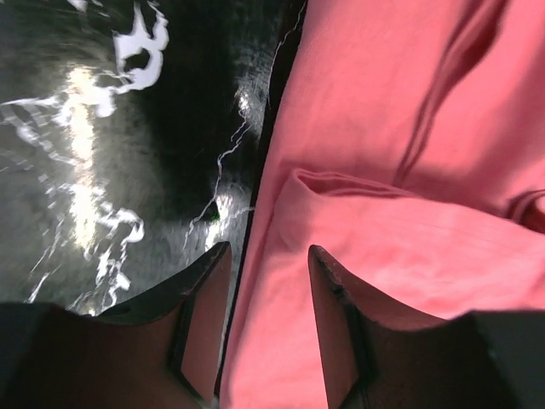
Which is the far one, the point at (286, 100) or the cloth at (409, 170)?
The cloth at (409, 170).
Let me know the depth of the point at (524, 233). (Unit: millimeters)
About 166 millimeters.
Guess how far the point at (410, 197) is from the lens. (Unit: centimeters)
About 15.2 centimeters.
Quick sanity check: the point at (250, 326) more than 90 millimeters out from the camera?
Yes.
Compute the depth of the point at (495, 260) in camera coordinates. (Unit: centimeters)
About 17.9 centimeters.
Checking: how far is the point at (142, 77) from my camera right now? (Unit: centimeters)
About 12.1 centimeters.
